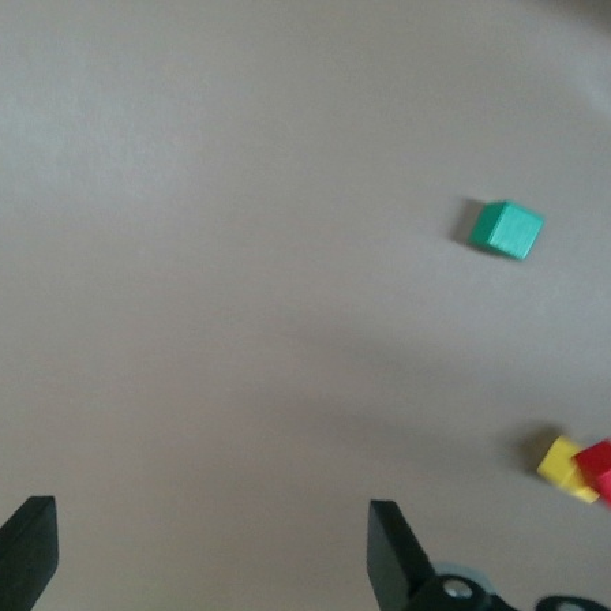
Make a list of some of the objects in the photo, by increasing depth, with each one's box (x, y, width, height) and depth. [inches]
1. teal cube: [469, 200, 75, 60], 22.6 in
2. yellow cube: [537, 436, 62, 67], 25.5 in

